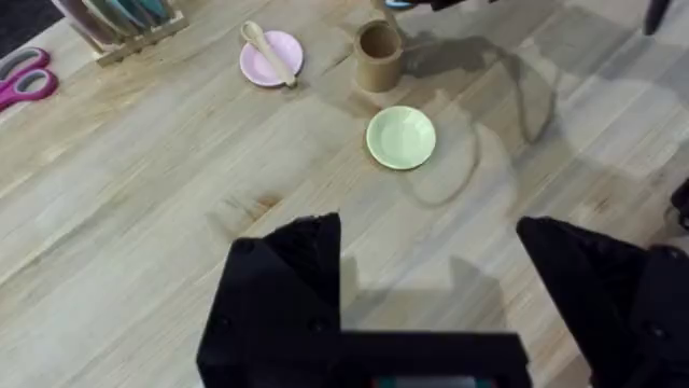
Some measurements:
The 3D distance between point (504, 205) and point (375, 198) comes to 0.143 m.
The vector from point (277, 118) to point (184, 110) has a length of 0.118 m.
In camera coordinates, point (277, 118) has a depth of 0.480 m.
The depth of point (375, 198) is 0.444 m.
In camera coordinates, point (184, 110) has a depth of 0.489 m.
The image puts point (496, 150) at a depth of 0.453 m.
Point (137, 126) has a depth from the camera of 0.485 m.
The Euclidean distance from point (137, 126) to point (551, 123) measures 0.500 m.
